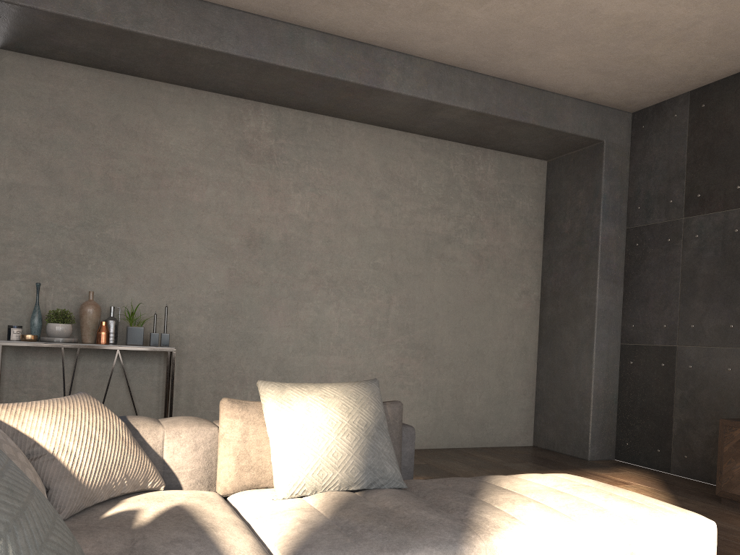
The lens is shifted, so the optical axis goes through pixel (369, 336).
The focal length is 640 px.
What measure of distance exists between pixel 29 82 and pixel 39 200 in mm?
794

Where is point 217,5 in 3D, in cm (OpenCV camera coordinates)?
(-98, -213, 411)

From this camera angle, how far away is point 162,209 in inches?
185

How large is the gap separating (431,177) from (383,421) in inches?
141

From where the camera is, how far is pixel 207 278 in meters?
4.85

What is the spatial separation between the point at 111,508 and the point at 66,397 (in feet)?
1.59

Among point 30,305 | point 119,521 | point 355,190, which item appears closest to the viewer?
point 119,521

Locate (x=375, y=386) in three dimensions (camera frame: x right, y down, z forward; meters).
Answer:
(0.02, 0.21, 2.66)

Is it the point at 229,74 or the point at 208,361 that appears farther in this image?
the point at 208,361

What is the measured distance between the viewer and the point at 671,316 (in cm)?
514

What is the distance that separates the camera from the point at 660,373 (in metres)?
5.20

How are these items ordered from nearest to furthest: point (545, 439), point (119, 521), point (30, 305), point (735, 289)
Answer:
point (119, 521) → point (30, 305) → point (735, 289) → point (545, 439)

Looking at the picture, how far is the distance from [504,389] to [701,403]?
1.70 m

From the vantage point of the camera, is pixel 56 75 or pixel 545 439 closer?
pixel 56 75

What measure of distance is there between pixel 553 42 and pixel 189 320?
3.26 metres

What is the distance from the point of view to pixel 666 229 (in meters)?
5.22

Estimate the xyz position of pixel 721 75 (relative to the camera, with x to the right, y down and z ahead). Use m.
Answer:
(2.63, -1.95, 4.78)

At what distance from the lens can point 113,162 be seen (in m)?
4.56

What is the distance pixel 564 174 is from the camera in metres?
5.94

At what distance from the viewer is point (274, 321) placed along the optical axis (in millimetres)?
5071

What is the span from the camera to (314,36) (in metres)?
4.39

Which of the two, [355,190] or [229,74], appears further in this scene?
[355,190]

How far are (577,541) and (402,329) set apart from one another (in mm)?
3508
